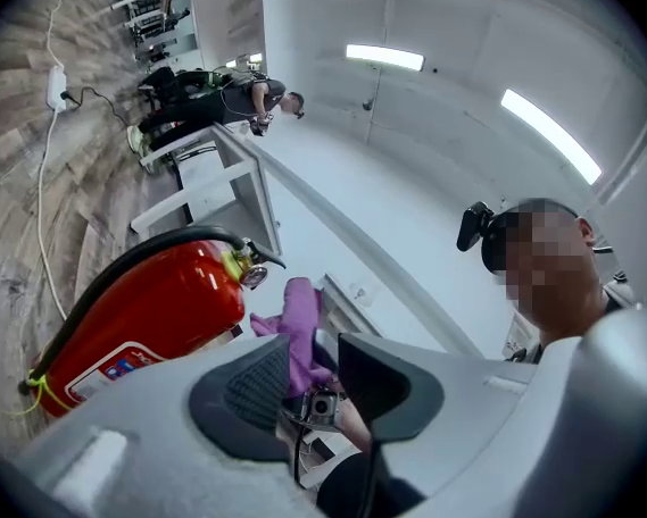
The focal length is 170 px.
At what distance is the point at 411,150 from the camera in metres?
2.137

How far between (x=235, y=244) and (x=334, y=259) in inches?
57.31

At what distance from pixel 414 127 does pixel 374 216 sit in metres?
1.579

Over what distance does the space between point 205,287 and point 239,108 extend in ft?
5.789

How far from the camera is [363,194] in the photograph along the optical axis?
1918mm

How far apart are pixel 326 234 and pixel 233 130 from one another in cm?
328.0

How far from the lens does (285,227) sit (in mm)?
1760

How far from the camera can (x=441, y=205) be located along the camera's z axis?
1.968 m

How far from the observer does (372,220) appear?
1.723m

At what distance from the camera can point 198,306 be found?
138 mm

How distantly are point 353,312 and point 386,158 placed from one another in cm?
257.1

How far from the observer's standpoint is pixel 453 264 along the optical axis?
154.3cm

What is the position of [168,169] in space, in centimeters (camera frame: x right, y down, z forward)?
(-232.9, -134.9, 184.6)

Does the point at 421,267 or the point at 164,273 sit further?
the point at 421,267

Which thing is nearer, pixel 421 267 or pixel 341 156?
pixel 421 267

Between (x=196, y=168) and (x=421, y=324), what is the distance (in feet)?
12.420

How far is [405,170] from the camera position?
2275mm

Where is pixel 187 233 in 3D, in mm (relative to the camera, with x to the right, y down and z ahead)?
(-122, -22, 127)

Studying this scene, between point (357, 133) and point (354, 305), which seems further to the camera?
point (357, 133)

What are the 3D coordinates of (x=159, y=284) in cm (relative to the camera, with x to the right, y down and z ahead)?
(-14.7, 2.5, 11.7)

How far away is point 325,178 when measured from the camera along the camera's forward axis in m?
2.017

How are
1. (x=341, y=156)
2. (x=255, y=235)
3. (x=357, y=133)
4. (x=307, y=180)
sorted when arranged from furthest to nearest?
(x=357, y=133), (x=341, y=156), (x=307, y=180), (x=255, y=235)

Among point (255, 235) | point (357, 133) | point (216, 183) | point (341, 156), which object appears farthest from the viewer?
point (357, 133)
